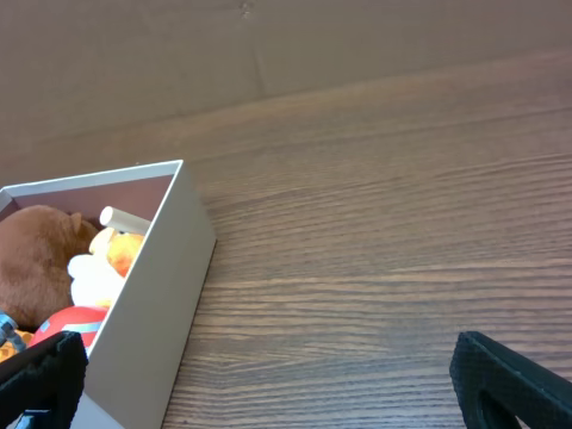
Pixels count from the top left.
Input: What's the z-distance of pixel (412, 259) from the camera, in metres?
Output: Roughly 0.311 metres.
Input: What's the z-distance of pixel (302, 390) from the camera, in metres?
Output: Roughly 0.247 metres.
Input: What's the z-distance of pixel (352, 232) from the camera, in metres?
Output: Roughly 0.347 metres.
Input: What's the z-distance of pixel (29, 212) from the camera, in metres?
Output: Roughly 0.321 metres.
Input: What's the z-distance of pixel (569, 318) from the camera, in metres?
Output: Roughly 0.250 metres.
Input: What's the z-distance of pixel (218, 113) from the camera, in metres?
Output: Roughly 0.608 metres.
